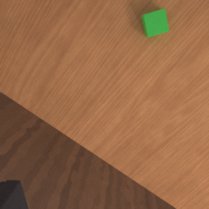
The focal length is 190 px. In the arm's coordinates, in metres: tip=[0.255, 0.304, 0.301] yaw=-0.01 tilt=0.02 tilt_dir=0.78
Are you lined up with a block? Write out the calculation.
Block: at (155, 22)
Going straight down, the gripper lands at: (127, 74)
Offset right in the picture ~ 0.046 m
Offset up in the picture ~ 0.089 m
Picture right, in the arm's axes = (cos(yaw), sin(yaw)) = (cos(-0.01), sin(-0.01)) = (1.000, -0.010)
Picture up, in the arm's axes = (-sin(yaw), cos(yaw)) = (0.010, 1.000)
Move = offset right * picture right + offset up * picture up = 0.046 * (1.000, -0.010) + 0.089 * (0.010, 1.000) = (0.047, 0.089) m
Goal = tip + move = (0.255, 0.304) + (0.047, 0.089) = (0.302, 0.393) m
Length of the move = sqrt(0.047**2 + 0.089**2) = 0.101 m
Lined up (within 0.02 m)? 0.101 >= 0.02, so no
